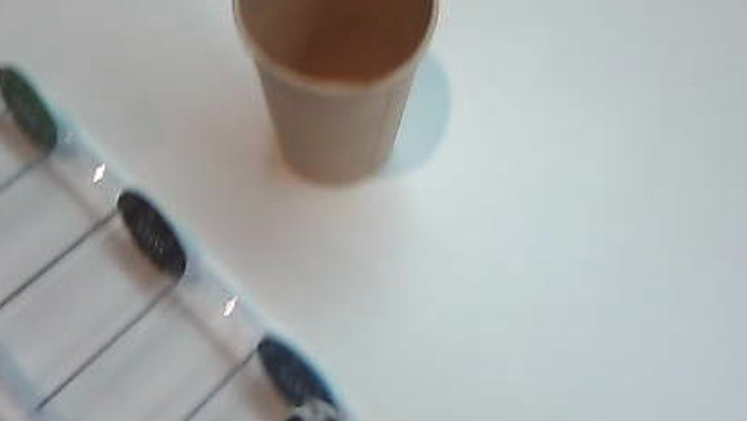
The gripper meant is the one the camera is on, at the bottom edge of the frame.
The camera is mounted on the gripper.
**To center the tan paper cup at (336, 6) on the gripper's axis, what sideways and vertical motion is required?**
left by 0.018 m / down by 0.065 m

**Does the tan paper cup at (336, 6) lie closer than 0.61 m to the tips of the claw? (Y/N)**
Y

